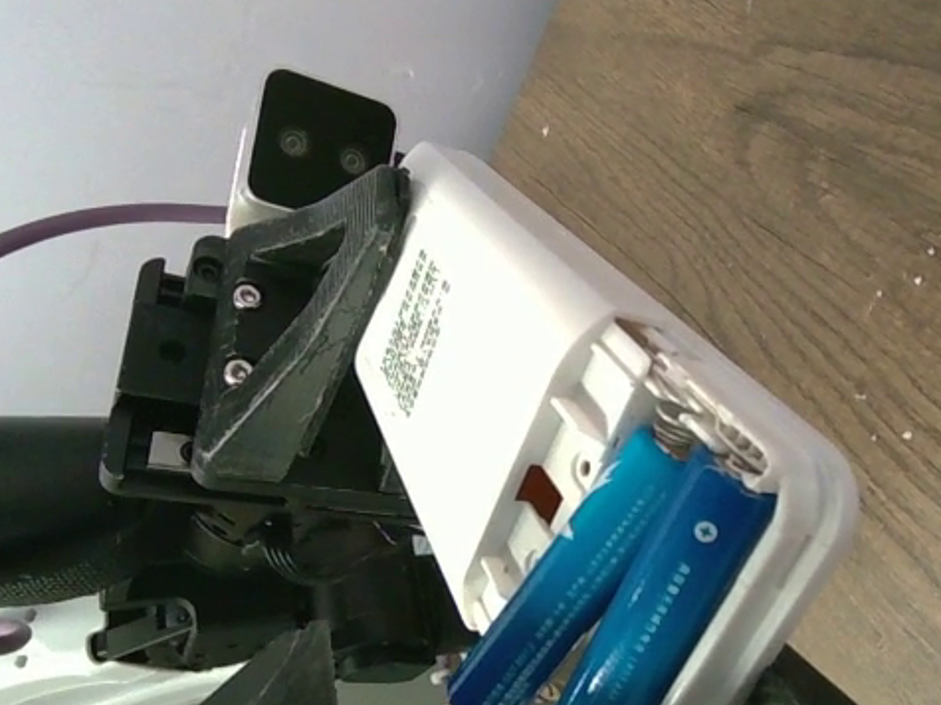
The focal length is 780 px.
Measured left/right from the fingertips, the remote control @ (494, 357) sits 0.010 meters to the left.
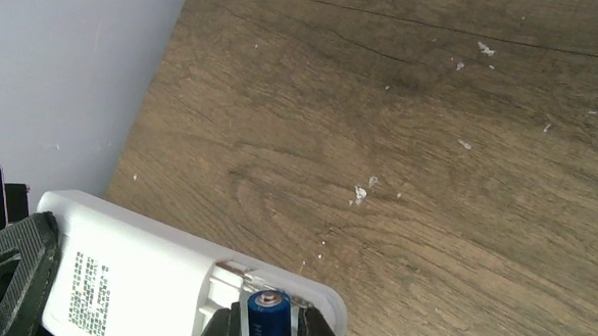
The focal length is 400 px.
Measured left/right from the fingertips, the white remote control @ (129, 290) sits 0.048 meters to the left.
